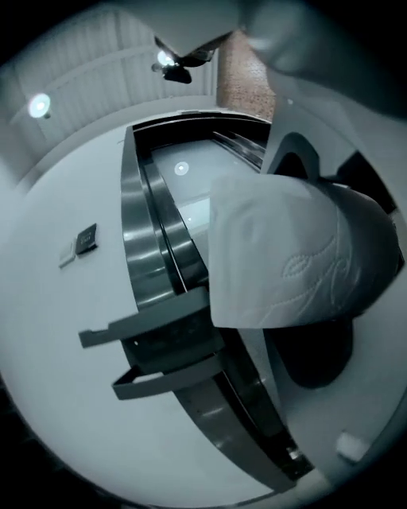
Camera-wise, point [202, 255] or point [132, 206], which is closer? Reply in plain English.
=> The nearer one is point [132, 206].
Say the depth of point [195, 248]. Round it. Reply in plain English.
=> Roughly 19 in from the viewpoint.
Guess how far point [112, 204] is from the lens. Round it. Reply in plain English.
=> Maybe 14 in.
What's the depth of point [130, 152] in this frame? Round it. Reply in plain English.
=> Somewhere near 17 in.
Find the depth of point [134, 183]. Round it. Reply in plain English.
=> Maybe 13 in.
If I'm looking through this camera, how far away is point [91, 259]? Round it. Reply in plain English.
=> Roughly 11 in.
